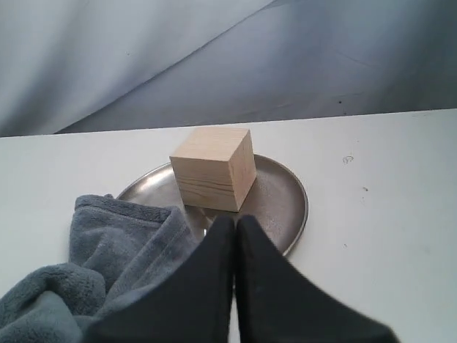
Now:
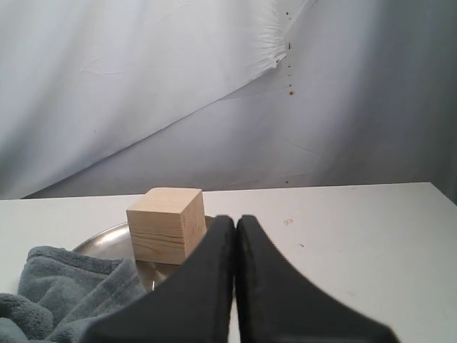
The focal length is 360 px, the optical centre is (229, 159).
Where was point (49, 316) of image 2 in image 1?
[100, 282]
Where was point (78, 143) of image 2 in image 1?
[114, 68]
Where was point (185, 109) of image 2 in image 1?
[225, 24]
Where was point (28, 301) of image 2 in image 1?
[76, 269]
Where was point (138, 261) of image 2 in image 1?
[187, 206]
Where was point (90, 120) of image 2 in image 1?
[122, 42]
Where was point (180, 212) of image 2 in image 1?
[227, 160]
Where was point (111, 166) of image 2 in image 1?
[150, 91]
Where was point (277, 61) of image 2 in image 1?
out of view
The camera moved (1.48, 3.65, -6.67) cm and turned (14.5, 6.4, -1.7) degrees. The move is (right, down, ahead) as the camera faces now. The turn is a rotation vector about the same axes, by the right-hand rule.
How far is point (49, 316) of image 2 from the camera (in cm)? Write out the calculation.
Same point in image 1: (100, 282)
Lens distortion: small
Without the rotation = (100, 282) rotated by (-14.5, -6.4, 1.7) degrees = (25, 401)
Shift in y = 401 - 316 = 85 px
Pixels from centre = 401 - 159 = 242 px
Depth = (focal length * move down - pixels from centre * move ahead) / shift = (360 * 3.65 - 242 * (-6.67)) / 85 = (1314 - (-1614.14)) / 85 = 2928.14 / 85 = 34.4 cm
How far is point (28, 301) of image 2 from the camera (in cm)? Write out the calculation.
Same point in image 1: (76, 269)
Lens distortion: small
Without the rotation = (76, 269) rotated by (-14.5, -6.4, 1.7) degrees = (-3, 384)
Shift in y = 384 - 301 = 83 px
Pixels from centre = 384 - 159 = 225 px
Depth = (focal length * move down - pixels from centre * move ahead) / shift = (360 * 3.65 - 225 * (-6.67)) / 83 = (1314 - (-1500.75)) / 83 = 2814.75 / 83 = 33.9 cm
